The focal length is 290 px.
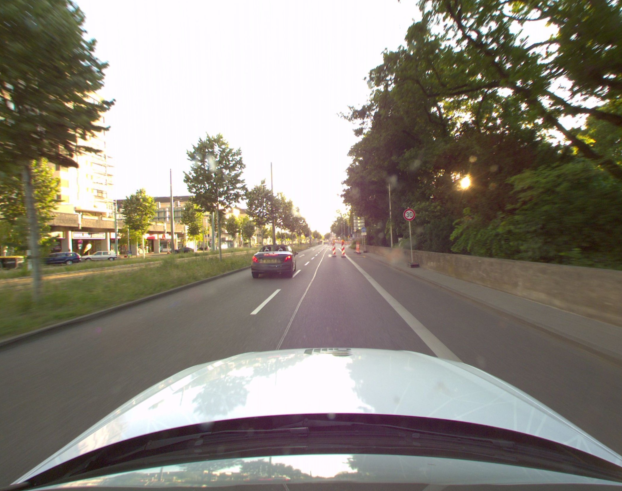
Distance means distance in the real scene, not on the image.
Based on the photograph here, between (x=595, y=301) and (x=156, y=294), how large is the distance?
942 cm

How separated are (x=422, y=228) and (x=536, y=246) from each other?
897cm

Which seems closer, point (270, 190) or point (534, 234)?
point (534, 234)

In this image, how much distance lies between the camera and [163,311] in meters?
6.47

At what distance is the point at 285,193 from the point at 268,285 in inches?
1076

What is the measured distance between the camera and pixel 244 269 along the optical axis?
15.6m

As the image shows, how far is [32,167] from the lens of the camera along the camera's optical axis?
20.7 feet

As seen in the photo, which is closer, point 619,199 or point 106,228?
point 619,199

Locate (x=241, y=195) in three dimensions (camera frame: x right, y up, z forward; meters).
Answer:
(-3.74, 2.68, 15.74)

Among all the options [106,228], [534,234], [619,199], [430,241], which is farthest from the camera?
[106,228]

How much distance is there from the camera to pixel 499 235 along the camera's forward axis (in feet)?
27.7

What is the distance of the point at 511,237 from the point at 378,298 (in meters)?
4.53

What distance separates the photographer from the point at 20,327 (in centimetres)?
503

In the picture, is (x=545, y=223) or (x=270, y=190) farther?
(x=270, y=190)

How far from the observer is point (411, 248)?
56.9 ft

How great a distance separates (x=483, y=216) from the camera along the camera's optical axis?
9478 mm

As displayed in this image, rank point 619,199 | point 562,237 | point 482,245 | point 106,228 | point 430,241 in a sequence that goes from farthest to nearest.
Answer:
1. point 106,228
2. point 430,241
3. point 482,245
4. point 562,237
5. point 619,199

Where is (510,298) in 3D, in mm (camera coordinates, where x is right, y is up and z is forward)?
(4485, -1179, 6223)

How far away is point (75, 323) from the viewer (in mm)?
5504

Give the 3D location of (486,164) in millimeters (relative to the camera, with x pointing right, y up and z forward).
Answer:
(6059, 2757, 9494)

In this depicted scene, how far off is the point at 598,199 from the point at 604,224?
20.2 inches

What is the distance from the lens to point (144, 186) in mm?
27203

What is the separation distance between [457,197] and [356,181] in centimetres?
1735
